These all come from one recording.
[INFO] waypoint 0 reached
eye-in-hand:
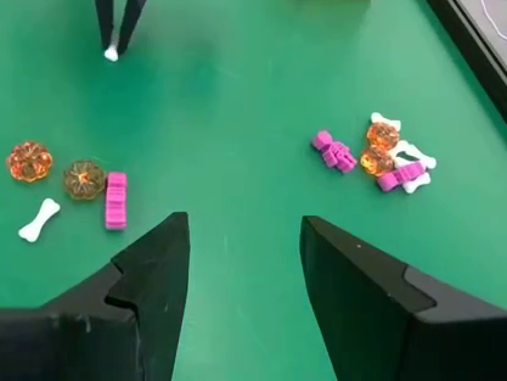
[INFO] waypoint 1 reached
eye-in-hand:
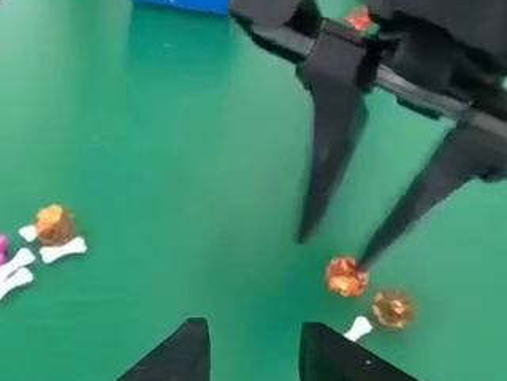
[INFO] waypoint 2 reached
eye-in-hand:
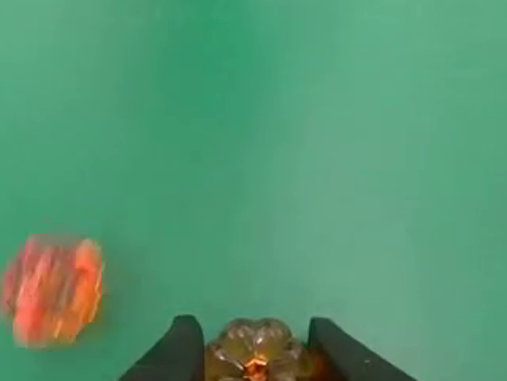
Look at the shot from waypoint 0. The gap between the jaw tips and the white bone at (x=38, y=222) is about fifteen centimetres.
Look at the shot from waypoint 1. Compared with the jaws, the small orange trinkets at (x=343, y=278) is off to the right.
